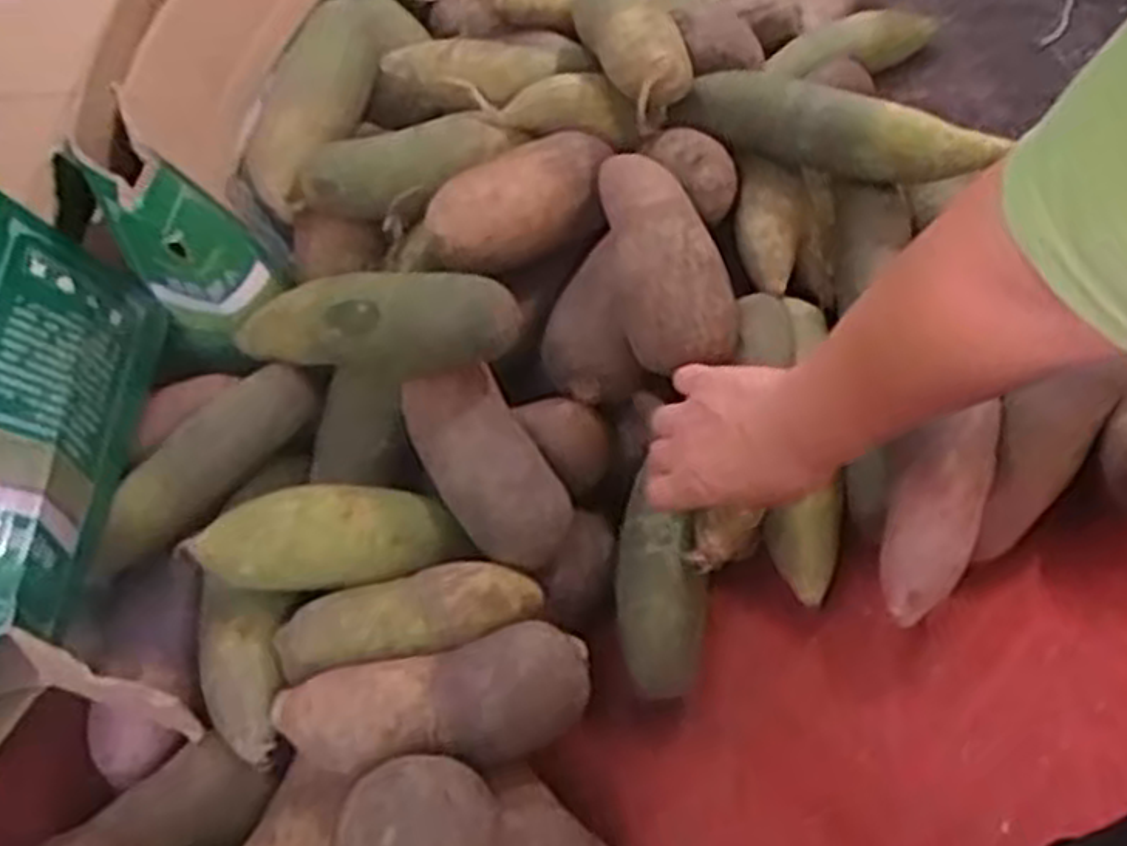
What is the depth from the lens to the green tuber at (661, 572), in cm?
68.6
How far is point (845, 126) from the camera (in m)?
0.732
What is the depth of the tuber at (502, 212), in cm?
73.9
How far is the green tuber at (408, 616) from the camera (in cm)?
62.7
